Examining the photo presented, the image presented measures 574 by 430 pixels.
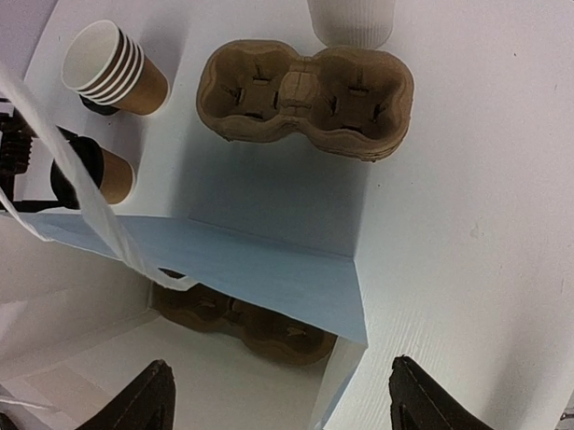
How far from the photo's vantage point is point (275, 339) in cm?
30.0

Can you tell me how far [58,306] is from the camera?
19.5cm

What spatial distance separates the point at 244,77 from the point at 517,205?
0.354 m

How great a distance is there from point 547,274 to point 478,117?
212mm

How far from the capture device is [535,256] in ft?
1.004

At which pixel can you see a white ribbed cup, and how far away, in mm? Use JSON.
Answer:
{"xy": [351, 16], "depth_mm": 289}

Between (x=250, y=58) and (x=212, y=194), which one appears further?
(x=212, y=194)

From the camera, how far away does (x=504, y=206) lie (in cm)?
31.8

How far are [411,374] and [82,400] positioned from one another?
0.199 meters

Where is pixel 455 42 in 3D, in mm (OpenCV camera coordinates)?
(218, -224, 336)

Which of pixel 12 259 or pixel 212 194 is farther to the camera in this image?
pixel 212 194

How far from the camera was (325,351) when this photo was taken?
276 millimetres

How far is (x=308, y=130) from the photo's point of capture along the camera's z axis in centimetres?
28.6

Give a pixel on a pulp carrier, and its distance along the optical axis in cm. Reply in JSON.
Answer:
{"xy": [244, 324], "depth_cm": 31.5}

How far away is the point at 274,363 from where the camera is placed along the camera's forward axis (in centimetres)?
28.5

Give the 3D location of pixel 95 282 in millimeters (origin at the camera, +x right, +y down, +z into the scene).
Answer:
(-163, 57, 236)

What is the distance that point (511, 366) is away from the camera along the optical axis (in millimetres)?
303

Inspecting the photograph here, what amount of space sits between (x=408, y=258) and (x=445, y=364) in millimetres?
140

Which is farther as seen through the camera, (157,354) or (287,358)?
(287,358)
